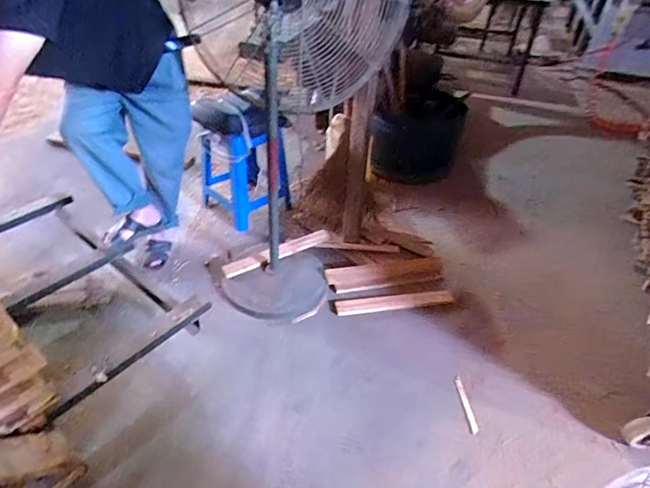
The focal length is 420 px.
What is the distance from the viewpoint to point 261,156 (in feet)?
7.897

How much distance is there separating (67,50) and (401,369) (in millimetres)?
1523

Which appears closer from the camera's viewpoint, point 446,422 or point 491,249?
point 446,422

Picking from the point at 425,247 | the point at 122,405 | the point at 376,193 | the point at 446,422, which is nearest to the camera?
the point at 122,405

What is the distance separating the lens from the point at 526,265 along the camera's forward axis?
2.322m

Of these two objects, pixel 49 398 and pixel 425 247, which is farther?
pixel 425 247

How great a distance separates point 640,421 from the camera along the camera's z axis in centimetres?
131.1

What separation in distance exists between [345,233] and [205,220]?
29.69 inches

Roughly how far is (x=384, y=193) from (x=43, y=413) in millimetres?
1976

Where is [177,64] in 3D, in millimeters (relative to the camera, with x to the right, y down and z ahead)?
(-539, -651, 1574)

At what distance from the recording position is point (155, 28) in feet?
4.625

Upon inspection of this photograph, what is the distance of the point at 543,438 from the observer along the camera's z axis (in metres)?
1.368

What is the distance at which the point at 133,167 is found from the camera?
161.9 centimetres

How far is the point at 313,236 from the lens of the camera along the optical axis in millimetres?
2039

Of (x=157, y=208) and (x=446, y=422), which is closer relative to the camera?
(x=446, y=422)

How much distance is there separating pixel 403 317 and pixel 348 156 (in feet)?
3.015

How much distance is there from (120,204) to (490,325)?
1.578 metres

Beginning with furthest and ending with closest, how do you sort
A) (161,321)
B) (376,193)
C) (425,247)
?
(376,193) → (425,247) → (161,321)

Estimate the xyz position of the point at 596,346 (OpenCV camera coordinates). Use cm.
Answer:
(100.9, 38.4, 157.7)

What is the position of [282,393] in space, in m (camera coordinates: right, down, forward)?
(-0.147, 0.522, 1.435)

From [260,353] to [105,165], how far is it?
0.888 metres

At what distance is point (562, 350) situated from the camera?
1.616 m

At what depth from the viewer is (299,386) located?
1463mm
